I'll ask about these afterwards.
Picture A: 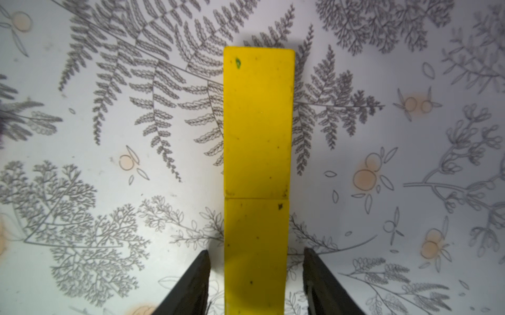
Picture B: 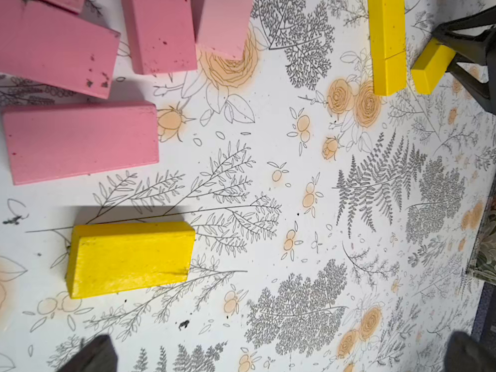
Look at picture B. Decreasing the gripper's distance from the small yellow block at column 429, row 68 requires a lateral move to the right.
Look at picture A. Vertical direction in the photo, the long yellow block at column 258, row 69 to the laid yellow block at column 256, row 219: down.
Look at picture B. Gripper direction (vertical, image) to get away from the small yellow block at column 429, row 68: down.
